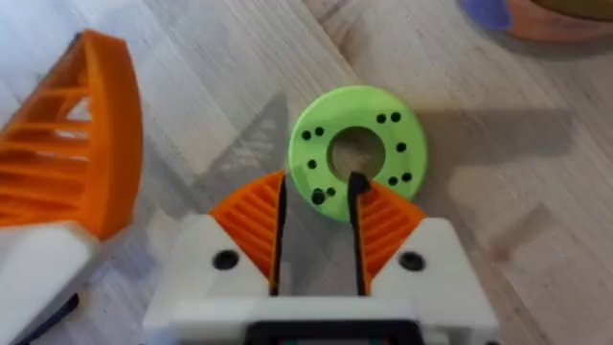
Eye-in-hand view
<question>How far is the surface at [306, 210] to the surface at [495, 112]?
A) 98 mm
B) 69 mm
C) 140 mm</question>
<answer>C</answer>
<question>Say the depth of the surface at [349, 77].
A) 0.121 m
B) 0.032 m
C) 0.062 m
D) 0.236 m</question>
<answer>D</answer>
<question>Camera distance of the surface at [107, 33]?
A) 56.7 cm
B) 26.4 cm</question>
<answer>B</answer>
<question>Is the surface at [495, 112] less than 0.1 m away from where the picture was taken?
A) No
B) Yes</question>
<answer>A</answer>
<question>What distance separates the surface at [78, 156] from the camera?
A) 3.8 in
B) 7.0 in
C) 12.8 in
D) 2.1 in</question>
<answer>A</answer>
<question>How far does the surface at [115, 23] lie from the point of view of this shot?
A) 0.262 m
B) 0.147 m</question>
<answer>A</answer>
